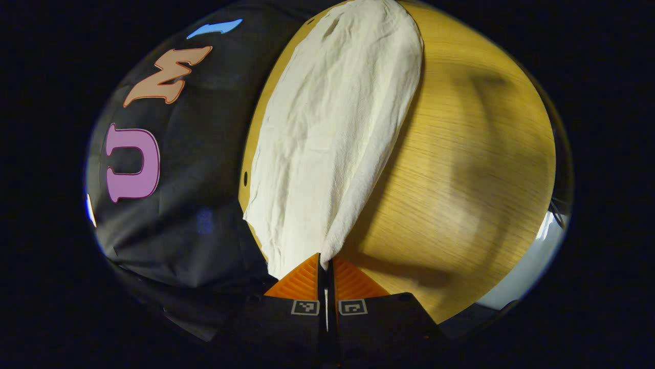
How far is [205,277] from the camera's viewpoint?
0.457 meters

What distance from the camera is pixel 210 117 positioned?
425 millimetres

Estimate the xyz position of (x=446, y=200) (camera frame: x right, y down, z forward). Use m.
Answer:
(0.073, 0.008, 0.081)

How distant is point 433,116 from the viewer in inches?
3.29

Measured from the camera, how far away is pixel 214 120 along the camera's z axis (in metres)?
0.444

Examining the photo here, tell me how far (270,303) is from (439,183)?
122 mm

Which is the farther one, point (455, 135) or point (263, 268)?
point (263, 268)

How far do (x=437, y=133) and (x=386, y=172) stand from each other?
0.167ft

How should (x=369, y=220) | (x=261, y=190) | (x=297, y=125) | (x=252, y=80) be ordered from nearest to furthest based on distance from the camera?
1. (x=369, y=220)
2. (x=297, y=125)
3. (x=261, y=190)
4. (x=252, y=80)

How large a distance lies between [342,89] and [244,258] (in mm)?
772

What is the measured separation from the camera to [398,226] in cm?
10.6

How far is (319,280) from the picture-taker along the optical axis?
0.298 ft

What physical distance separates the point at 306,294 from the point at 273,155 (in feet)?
0.776

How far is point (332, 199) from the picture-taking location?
0.147 meters

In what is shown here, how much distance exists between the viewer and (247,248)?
2.071 feet

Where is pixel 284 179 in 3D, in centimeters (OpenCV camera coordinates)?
(-5.9, -1.3, 22.4)

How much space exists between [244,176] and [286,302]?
0.531 m

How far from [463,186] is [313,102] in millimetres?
190

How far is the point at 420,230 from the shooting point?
0.093 m

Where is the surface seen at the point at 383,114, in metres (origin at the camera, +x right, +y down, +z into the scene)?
(0.041, -0.060, 0.102)

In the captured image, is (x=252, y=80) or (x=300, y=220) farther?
(x=252, y=80)

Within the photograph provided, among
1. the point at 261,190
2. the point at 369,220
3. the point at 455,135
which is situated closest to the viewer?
the point at 455,135

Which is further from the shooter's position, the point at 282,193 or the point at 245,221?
the point at 245,221
